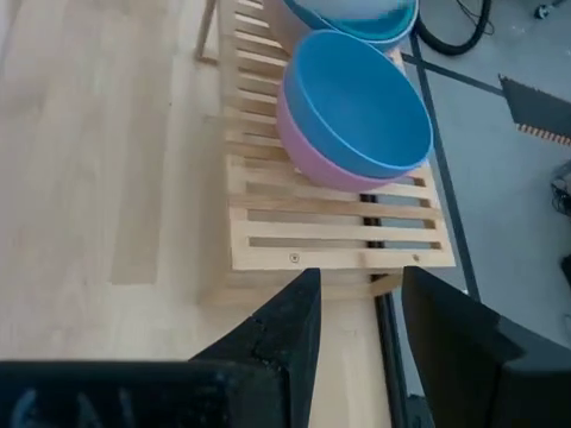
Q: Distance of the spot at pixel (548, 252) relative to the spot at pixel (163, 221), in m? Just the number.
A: 2.310
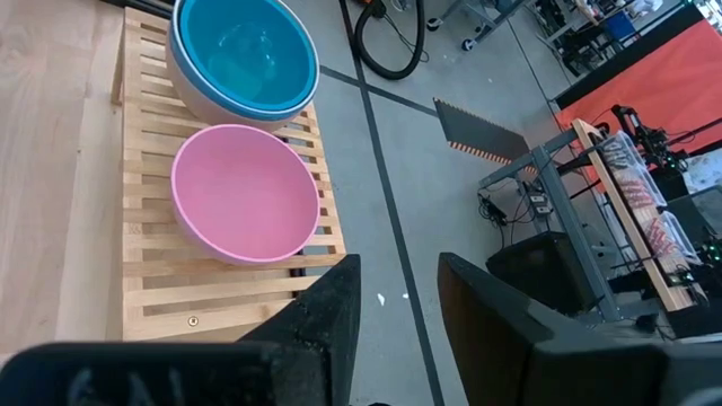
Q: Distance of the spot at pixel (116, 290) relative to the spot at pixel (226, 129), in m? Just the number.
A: 0.278
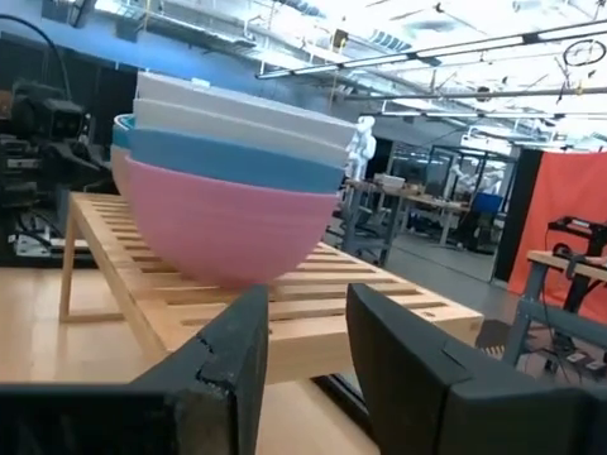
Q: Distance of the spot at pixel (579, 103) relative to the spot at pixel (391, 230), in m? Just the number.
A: 2.804
